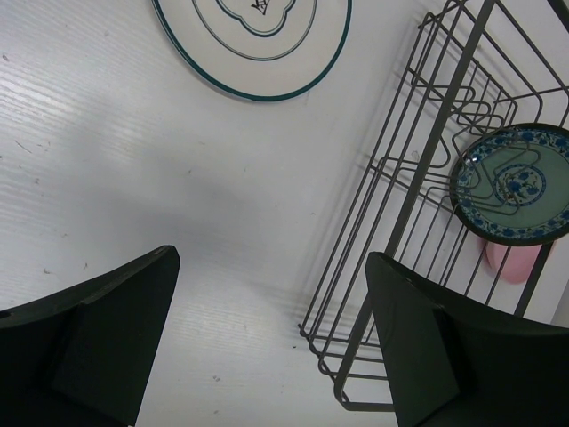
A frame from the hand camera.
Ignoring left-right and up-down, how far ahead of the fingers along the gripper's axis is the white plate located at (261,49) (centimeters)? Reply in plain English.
Approximately 21.8 centimetres.

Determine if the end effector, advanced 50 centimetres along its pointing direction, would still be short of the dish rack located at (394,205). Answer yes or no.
No.

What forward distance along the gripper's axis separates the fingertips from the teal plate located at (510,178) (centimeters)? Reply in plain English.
About 22.3 centimetres.

